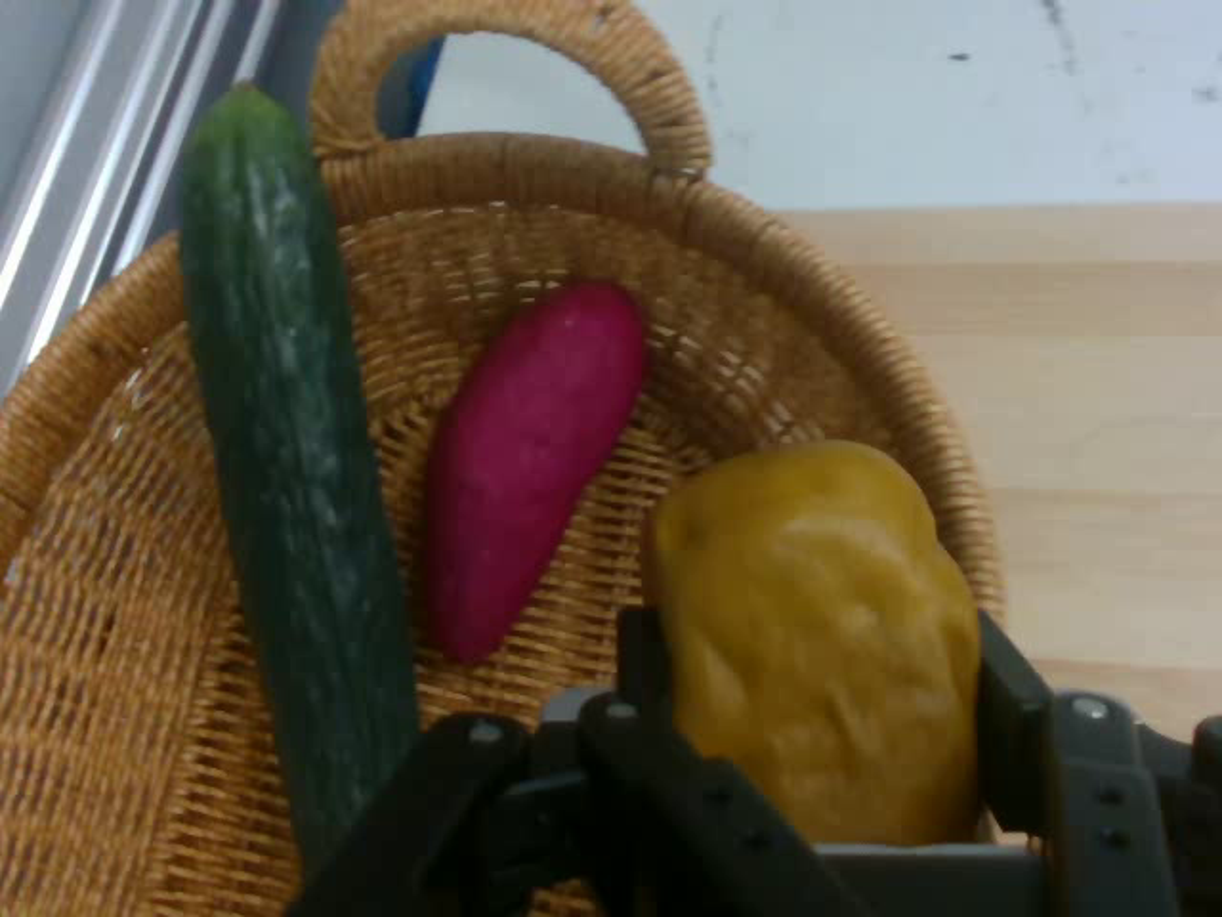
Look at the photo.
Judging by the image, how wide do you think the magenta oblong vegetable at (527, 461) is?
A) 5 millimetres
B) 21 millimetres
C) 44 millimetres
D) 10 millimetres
C
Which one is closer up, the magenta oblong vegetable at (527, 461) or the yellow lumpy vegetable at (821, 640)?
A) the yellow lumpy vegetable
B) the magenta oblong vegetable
A
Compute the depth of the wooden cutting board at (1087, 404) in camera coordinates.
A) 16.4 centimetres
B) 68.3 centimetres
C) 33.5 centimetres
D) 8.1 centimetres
C
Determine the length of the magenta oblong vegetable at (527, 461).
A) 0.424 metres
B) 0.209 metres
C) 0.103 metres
C
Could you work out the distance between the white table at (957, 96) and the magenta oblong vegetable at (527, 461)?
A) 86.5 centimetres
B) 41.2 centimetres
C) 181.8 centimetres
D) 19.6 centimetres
D
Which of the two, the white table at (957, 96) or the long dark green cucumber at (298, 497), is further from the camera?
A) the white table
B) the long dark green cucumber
A
